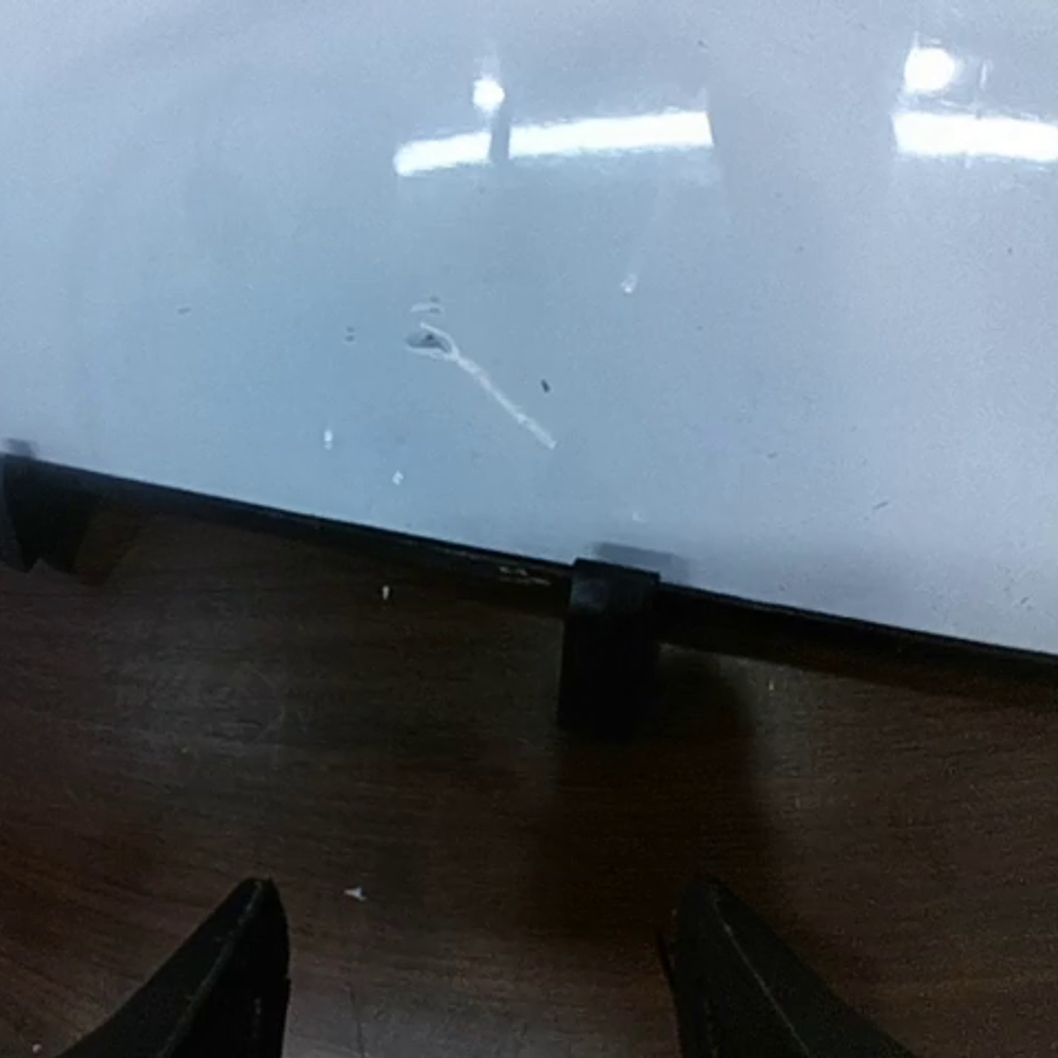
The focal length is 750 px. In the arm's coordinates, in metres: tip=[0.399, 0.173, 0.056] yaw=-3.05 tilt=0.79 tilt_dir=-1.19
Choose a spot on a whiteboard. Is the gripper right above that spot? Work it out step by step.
Whiteboard: pixel (761, 296)
Spot straight below the gripper: (543, 881)
Gap right in the image ~ 0.045 m
Gap up in the image ~ 0.076 m
Image right, in the arm's axes = (cos(yaw), sin(yaw)) = (cos(-3.05), sin(-3.05)) = (-0.996, -0.091)
Image up, in the arm's axes = (-sin(yaw), cos(yaw)) = (0.091, -0.996)
Move = gap right * image right + gap up * image up = 0.045 * (-0.996, -0.091) + 0.076 * (0.091, -0.996) = (-0.038, -0.080) m
Goal = tip + move = (0.399, 0.173) + (-0.038, -0.080) = (0.361, 0.093) m
Length of the move = sqrt((-0.038)**2 + (-0.080)**2) = 0.089 m
Lined up (within 0.02 m)? 0.089 >= 0.02, so no
